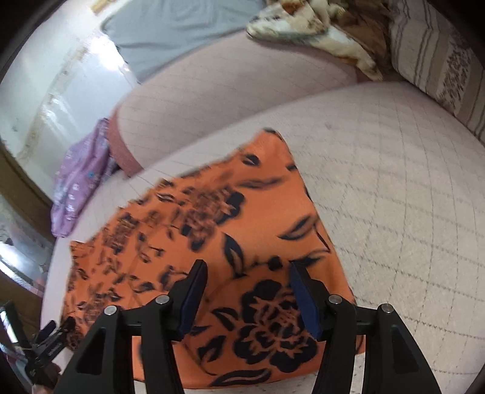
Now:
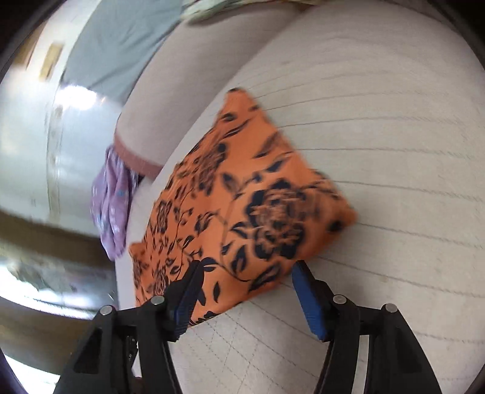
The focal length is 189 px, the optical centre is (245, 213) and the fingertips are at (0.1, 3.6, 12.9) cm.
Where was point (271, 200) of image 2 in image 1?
[285, 301]
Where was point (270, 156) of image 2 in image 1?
[302, 246]
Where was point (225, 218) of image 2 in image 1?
[210, 294]
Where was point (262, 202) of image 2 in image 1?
[272, 298]
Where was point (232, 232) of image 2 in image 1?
[214, 315]
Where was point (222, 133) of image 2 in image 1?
[237, 177]
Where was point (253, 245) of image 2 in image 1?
[237, 340]
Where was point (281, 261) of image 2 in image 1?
[270, 370]
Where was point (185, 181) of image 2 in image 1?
[165, 208]
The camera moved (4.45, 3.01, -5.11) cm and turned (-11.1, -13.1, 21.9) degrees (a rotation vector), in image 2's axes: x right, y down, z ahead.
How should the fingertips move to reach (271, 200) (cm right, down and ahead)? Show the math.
Match in image 1: (285, 301)
Lens distortion: small
With the camera's turn undone = (285, 301) rotated by (11.1, 13.1, -21.9) degrees = (353, 237)
Shift in x = 353 - 271 = 82 px
Pixels from centre = 353 - 245 = 108 px
Depth = (focal length * move right - pixels from centre * move ahead) / shift = (189 * 4.45 - 108 * (-5.11)) / 82 = (841.05 - (-551.88)) / 82 = 1392.93 / 82 = 17.0 cm
Right of the camera = (x - centre x) * depth / focal length = (271 - 245) * 17.0 / 189 = 2.3 cm
Down from the camera = (y - centre y) * depth / focal length = (200 - 213) * 17.0 / 189 = -1.2 cm
From the fingertips = (right, down, depth) - fingertips = (2.3, -1.2, 17.0) - (0.1, 3.6, 12.9) = (2.2, -4.8, 4.1) cm
If I closed now, would that point be between the fingertips? no
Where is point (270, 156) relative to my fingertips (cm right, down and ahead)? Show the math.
Match in image 1: (302, 246)
Lens distortion: small
With the camera's turn undone = (302, 246) rotated by (11.1, 13.1, -21.9) degrees = (355, 177)
Shift in x = 355 - 270 = 85 px
Pixels from centre = 355 - 245 = 110 px
Depth = (focal length * move right - pixels from centre * move ahead) / shift = (189 * 4.45 - 110 * (-5.11)) / 85 = (841.05 - (-562.1)) / 85 = 1403.15 / 85 = 16.5 cm
Right of the camera: about 2.3 cm
Down from the camera: about -5.1 cm
From the fingertips = (right, down, depth) - fingertips = (2.3, -5.1, 16.5) - (0.1, 3.6, 12.9) = (2.2, -8.7, 3.6) cm
If I closed now, would that point be between the fingertips? no
